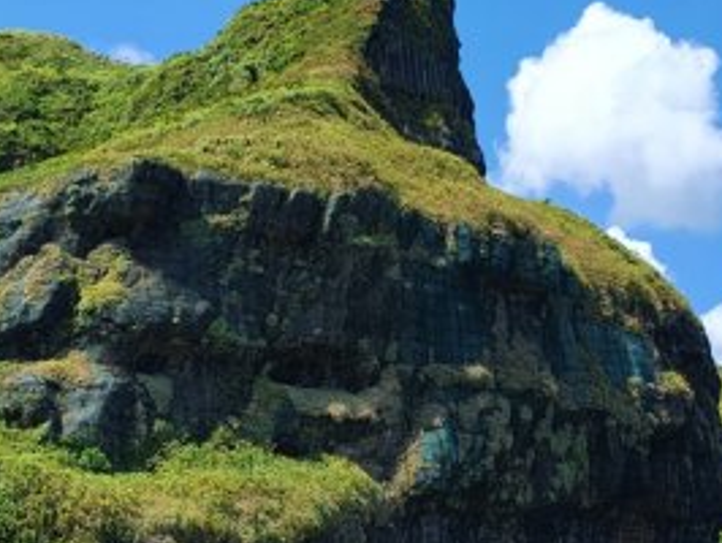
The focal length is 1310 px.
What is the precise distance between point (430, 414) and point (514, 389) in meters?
5.48

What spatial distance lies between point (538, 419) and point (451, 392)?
5.94 metres

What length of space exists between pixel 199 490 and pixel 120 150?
891 inches

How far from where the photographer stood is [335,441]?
61.3 metres

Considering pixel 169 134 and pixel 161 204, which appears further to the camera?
pixel 169 134

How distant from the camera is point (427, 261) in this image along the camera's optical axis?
66648 mm

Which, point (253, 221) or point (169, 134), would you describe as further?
point (169, 134)

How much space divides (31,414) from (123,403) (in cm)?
382

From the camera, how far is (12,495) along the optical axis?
158 feet

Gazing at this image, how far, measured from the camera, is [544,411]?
68.1 metres

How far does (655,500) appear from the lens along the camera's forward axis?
76.7 metres

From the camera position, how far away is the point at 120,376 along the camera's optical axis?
5663cm

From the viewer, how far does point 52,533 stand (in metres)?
48.0

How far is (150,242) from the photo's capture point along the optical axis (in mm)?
60673

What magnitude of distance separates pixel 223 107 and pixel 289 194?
63.1 feet

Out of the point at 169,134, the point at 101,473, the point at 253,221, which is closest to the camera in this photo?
the point at 101,473

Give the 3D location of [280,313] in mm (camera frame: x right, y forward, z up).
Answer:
(-3763, 62010, -2008)

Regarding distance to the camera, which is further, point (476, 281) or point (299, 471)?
point (476, 281)

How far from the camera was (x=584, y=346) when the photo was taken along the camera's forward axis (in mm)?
73937

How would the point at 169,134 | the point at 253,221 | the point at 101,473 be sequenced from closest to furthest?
the point at 101,473 < the point at 253,221 < the point at 169,134

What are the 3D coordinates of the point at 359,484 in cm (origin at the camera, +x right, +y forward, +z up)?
(-6, 5901, -966)

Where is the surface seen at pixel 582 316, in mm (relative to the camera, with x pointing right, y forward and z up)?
(12712, 74893, -2585)

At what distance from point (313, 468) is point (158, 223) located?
13306mm
